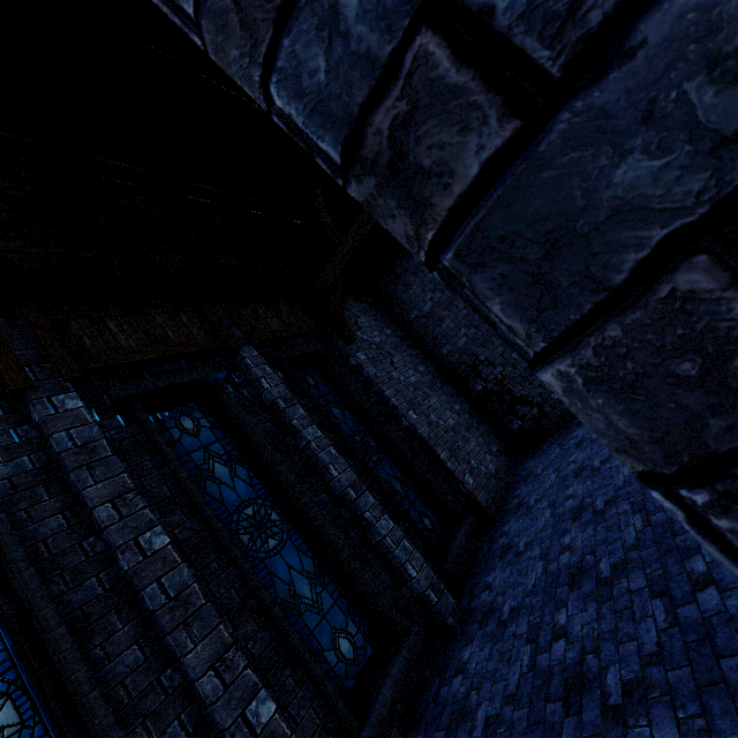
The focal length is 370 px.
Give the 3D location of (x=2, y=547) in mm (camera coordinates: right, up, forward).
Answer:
(-3331, -1621, 3357)

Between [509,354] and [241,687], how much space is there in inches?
381

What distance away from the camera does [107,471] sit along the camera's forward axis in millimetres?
4090

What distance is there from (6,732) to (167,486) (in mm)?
2247

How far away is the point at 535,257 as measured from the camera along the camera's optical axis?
449mm

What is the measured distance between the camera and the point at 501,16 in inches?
16.4

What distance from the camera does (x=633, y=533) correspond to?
4457 millimetres

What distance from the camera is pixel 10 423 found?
4074 millimetres

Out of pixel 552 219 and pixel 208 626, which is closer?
pixel 552 219

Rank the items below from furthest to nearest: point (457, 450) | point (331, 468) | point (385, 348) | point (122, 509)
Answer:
point (385, 348) → point (457, 450) → point (331, 468) → point (122, 509)

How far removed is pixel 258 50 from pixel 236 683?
473 cm

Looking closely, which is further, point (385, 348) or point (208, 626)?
point (385, 348)

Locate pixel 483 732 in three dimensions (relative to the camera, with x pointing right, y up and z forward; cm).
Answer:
(112, -355, 361)

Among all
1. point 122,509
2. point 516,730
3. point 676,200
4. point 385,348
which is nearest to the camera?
point 676,200

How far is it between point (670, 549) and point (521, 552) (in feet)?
8.58

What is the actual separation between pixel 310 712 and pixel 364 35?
5443mm

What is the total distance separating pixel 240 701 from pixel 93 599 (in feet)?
5.58

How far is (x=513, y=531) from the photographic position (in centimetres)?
704

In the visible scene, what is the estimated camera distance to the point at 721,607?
294 centimetres

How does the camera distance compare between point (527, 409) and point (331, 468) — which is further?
point (527, 409)

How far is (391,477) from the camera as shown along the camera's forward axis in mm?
7688

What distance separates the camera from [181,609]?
3.66 m

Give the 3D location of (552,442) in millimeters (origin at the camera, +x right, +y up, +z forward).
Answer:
(4984, -1984, 10000)
